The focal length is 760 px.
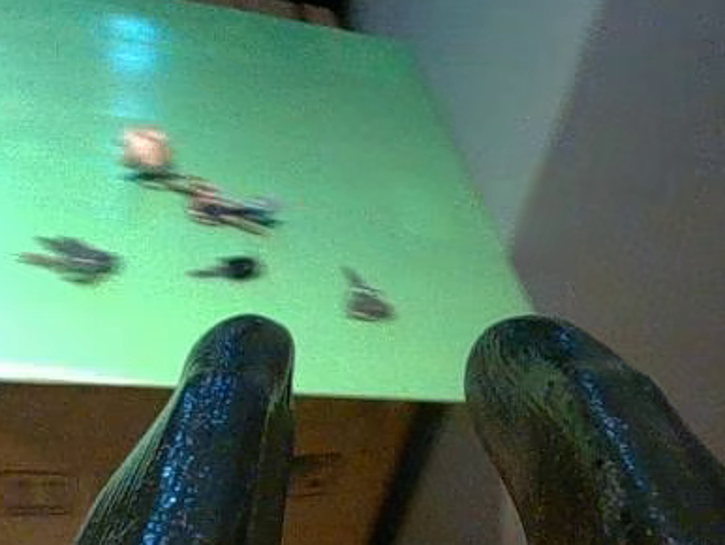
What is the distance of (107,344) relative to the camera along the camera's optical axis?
1.351ft

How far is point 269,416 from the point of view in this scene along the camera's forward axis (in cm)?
7.6

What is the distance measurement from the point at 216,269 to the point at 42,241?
109mm

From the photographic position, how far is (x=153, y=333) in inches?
16.79

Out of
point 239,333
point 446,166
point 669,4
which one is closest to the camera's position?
point 239,333

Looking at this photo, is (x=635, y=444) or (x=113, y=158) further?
(x=113, y=158)

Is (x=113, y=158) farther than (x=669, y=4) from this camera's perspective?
Yes

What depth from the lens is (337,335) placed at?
1.520 feet

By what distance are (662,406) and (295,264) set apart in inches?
17.46

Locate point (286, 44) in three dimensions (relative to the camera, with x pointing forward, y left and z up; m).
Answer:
(0.852, 0.086, 0.256)

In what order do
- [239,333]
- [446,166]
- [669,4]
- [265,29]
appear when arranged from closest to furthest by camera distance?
[239,333] → [669,4] → [446,166] → [265,29]

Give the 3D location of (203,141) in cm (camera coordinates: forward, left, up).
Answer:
(61.3, 13.0, 10.6)

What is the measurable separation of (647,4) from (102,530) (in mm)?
480

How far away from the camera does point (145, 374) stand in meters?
0.401

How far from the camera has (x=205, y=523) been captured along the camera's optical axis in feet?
0.200

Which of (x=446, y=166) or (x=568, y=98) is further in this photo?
(x=446, y=166)

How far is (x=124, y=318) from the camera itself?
1.412 ft

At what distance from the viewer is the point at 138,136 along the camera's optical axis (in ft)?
1.775

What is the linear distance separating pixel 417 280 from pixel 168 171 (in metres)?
0.202

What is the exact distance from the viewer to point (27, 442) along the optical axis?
0.477 meters

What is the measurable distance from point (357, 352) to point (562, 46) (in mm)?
244

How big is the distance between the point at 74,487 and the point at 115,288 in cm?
15.9

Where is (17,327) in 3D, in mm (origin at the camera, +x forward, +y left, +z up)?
(406, 189, -30)
